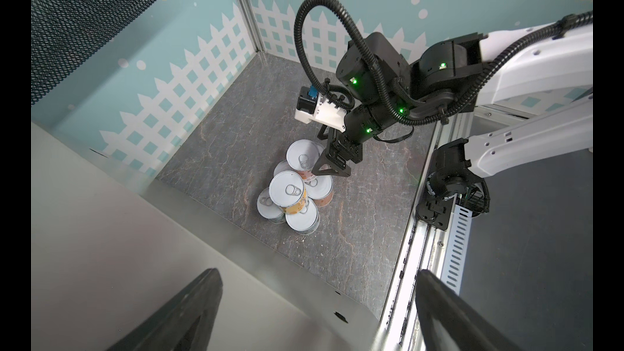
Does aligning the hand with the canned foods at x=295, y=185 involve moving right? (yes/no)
No
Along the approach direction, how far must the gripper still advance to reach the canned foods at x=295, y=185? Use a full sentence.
The approach-axis offset between the TCP and the canned foods at x=295, y=185 is 29.3 cm.
